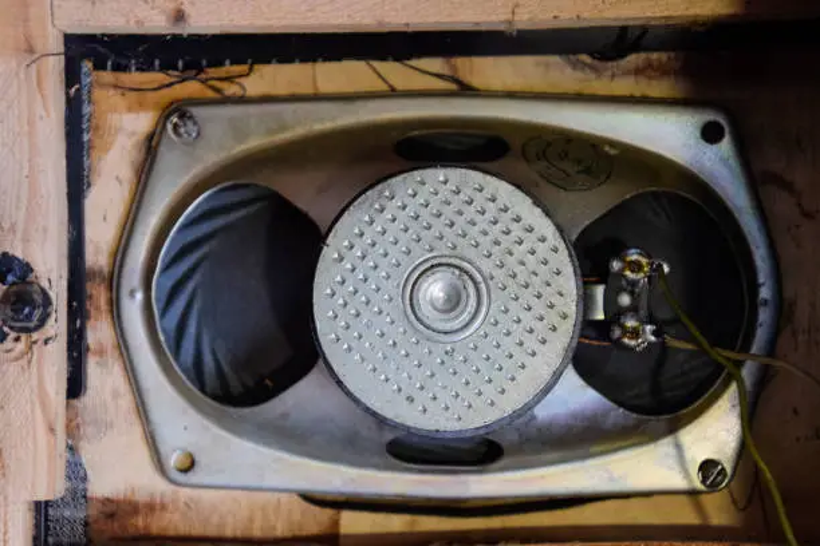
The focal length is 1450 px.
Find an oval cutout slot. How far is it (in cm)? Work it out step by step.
Position in the image: (444, 451)
Edge pixels: (386, 447), (503, 452)
Span in the image = sqrt((503 - 386)**2 + (452 - 447)**2) = 117 px
Physical span ~ 2.9 cm
Depth = focal length * physical span / span in the image = 1450 * 2.9 / 117 = 35.9 cm
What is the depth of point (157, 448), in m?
0.354
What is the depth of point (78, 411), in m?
0.355
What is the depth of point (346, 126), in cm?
35.0
